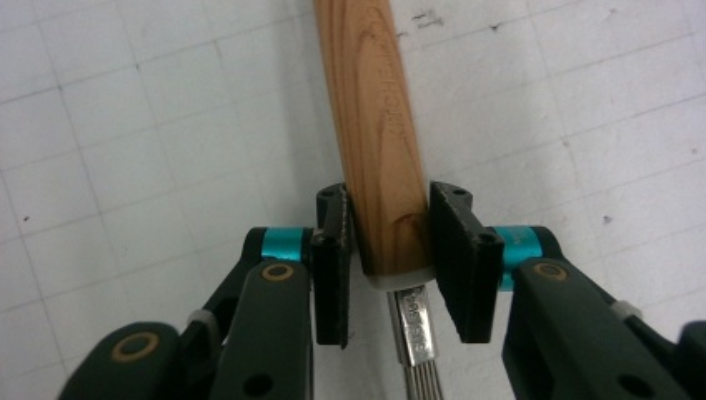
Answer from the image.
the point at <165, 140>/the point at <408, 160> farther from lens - The point at <165, 140>
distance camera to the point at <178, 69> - 10.6 cm
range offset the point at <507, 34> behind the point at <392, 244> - 2.7 cm
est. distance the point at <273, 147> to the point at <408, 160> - 4.3 cm
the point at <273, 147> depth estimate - 10.8 cm
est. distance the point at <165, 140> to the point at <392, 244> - 7.4 cm
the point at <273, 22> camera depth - 10.8 cm
